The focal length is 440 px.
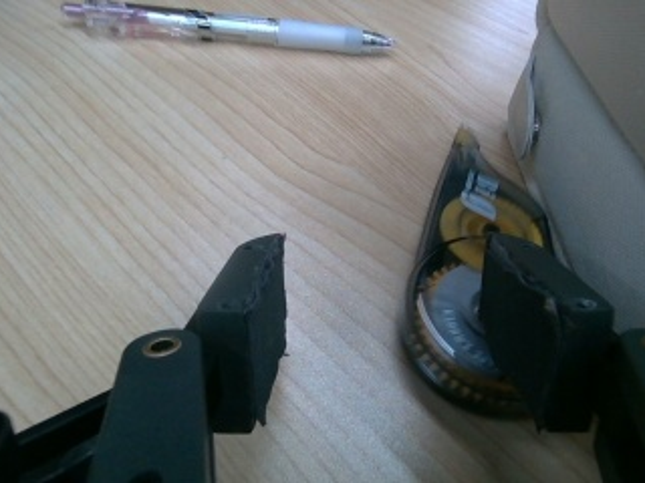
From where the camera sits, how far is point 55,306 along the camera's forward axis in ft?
0.395

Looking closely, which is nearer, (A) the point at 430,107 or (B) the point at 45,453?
(B) the point at 45,453

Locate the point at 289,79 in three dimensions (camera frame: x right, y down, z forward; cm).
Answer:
(-1.4, -7.0, 18.9)

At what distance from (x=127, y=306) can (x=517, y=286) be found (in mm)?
98

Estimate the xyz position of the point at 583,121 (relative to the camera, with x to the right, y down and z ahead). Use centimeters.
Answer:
(7.1, -3.3, 11.4)

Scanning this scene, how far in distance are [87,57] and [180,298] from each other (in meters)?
0.130

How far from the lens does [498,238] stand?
0.090 meters

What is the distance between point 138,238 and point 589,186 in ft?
0.425

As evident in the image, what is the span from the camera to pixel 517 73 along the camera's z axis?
0.206 meters

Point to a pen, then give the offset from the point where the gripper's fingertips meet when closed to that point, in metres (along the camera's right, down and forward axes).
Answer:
(224, 29), offset (-0.059, -0.102, 0.086)

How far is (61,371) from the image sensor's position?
4.34 inches

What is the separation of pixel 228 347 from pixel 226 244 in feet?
0.225

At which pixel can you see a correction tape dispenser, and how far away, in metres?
[462,292], 0.098 metres

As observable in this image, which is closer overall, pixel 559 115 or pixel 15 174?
pixel 559 115

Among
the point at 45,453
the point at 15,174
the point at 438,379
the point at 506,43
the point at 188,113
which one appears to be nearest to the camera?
the point at 45,453

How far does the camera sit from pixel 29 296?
122mm

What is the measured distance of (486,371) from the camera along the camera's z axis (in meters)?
0.092

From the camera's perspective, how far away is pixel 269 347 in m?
0.080

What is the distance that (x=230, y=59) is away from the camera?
0.196 metres
